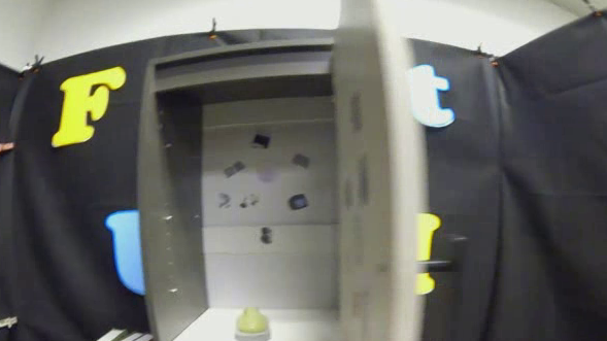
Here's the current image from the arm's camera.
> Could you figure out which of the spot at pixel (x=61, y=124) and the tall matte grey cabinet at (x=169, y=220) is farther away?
the spot at pixel (x=61, y=124)
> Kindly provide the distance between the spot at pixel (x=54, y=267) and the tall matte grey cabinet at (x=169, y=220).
59.4 cm
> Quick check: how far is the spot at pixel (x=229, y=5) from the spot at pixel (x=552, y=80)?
120.1 cm
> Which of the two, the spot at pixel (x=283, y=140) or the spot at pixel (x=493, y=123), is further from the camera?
the spot at pixel (x=493, y=123)
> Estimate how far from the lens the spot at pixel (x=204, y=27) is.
113.3 cm
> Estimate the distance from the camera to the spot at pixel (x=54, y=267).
81.8 cm
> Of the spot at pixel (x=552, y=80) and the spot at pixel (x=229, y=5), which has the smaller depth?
the spot at pixel (x=552, y=80)
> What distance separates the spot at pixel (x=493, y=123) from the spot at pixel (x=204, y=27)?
111.9 cm
